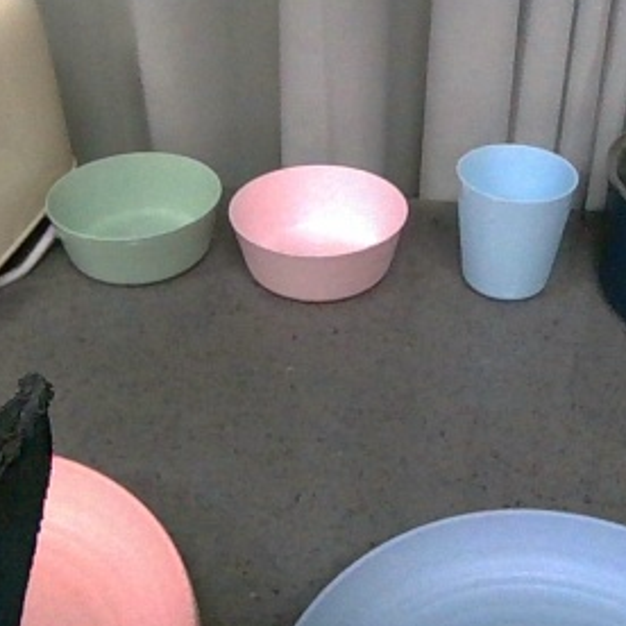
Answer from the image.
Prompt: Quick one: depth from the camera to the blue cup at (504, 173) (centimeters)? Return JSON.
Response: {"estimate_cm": 59.7}

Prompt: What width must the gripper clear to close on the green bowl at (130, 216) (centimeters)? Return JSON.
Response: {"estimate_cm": 10.8}

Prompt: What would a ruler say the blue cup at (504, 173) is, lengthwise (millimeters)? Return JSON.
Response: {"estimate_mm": 101}

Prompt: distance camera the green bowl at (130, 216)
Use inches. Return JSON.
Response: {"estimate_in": 25.5}

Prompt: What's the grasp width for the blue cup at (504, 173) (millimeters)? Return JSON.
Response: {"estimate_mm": 63}

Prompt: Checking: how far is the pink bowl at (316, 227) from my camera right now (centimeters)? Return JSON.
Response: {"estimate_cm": 63.3}

